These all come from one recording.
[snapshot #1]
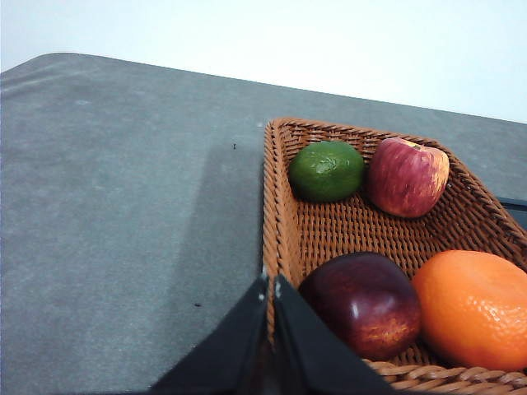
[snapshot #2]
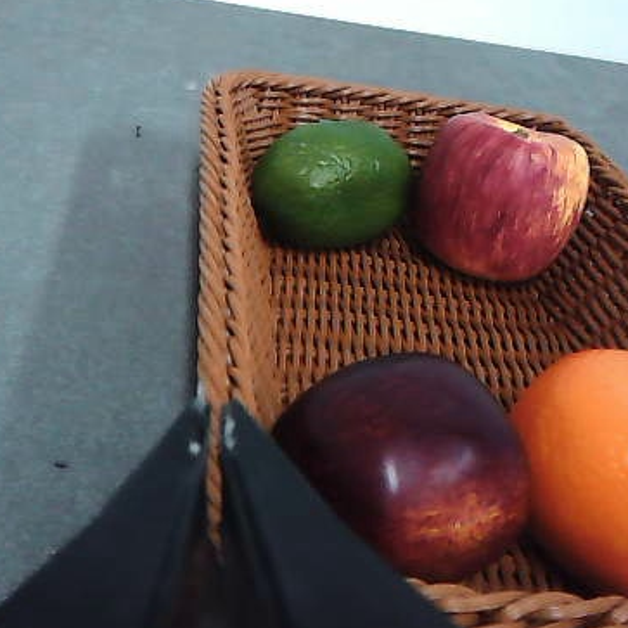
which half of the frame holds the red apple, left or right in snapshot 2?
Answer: right
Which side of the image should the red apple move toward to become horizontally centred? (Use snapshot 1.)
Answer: left
